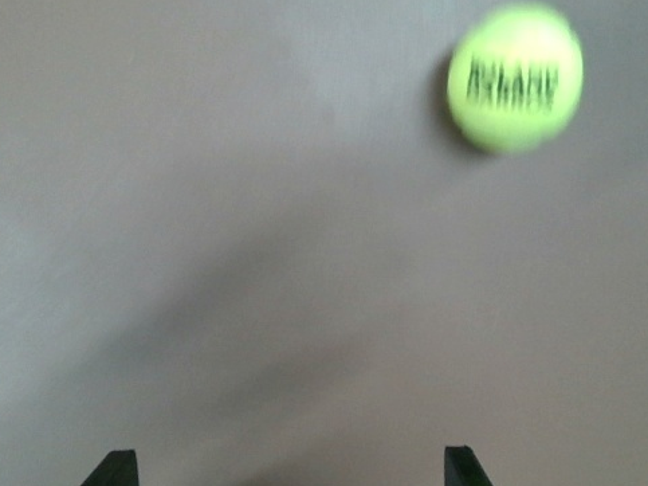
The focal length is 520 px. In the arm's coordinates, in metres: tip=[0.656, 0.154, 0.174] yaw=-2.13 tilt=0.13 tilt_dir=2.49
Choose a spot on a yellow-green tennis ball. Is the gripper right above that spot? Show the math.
Yellow-green tennis ball: pixel (515, 71)
Spot straight below the gripper: (309, 294)
Offset right in the image ≈ 0.104 m
Offset up in the image ≈ 0.126 m
Image right, in the arm's axes = (cos(yaw), sin(yaw)) = (cos(-2.13), sin(-2.13)) = (-0.531, -0.848)
Image up, in the arm's axes = (-sin(yaw), cos(yaw)) = (0.848, -0.531)
Move = offset right × image right + offset up × image up = 0.104 × (-0.531, -0.848) + 0.126 × (0.848, -0.531) = (0.052, -0.155) m
Goal = tip + move = (0.656, 0.154) + (0.052, -0.155) = (0.708, -0.001) m
Distance to move = √(0.052² + (-0.155)²) = 0.163 m
Lined up (within 0.02 m)? 0.163 ≥ 0.02, so no
